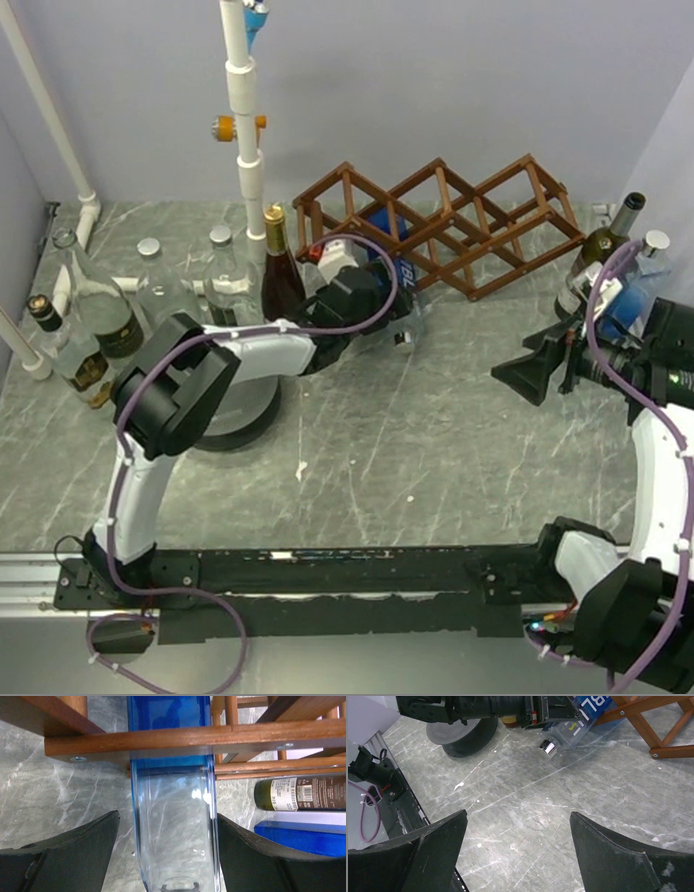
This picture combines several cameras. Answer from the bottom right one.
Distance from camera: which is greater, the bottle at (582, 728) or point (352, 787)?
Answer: point (352, 787)
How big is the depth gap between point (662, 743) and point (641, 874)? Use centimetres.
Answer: about 26 cm
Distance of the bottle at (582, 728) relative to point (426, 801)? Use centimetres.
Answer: about 44 cm
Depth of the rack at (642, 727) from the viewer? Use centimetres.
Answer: about 31 cm
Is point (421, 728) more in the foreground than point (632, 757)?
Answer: no
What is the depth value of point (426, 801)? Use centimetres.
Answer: about 50 cm
